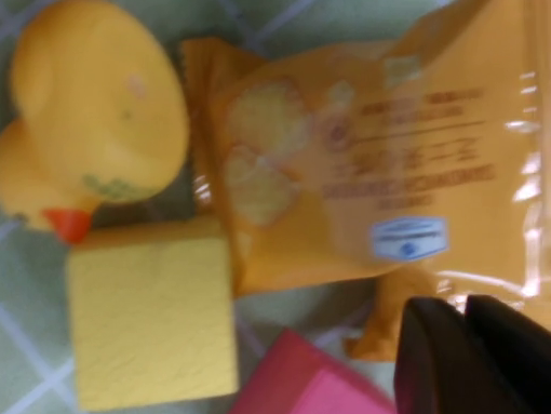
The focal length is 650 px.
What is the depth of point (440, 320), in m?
0.100
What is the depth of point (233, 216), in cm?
16.5
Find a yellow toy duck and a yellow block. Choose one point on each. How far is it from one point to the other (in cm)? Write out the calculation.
Yellow toy duck: at (92, 119), depth ≈ 14.2 cm
Yellow block: at (151, 319), depth ≈ 15.1 cm
Gap in the image plane ≈ 4.7 cm
Depth gap = 15.1 - 14.2 = 0.9 cm
Distance = √(gap in the image plane² + depth gap²) = √(4.7² + 0.9²) = 4.8 cm
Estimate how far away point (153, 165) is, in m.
0.151
